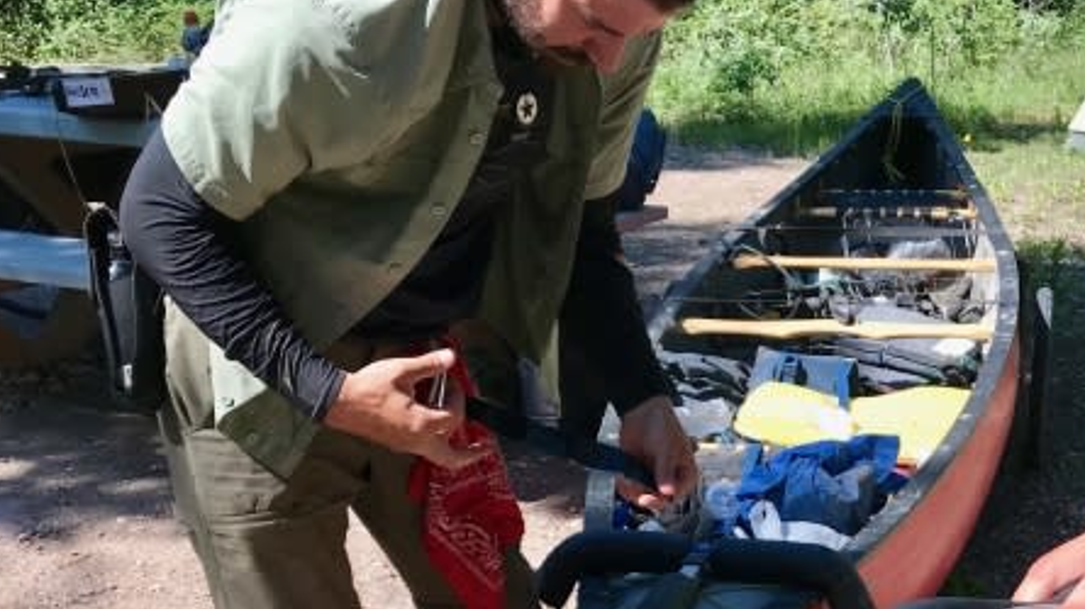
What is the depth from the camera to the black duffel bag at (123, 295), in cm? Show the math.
Edges: (107, 204), (149, 412)
True span across the line of sight ≈ 36.6 cm
Span in the image = √((149 - 107)² + (412 - 204)²) = 212 px
Focal length ≈ 1480 px
Distance = focal length × true span / span in the image = 1480 × 36.6 / 212 = 255.5 cm
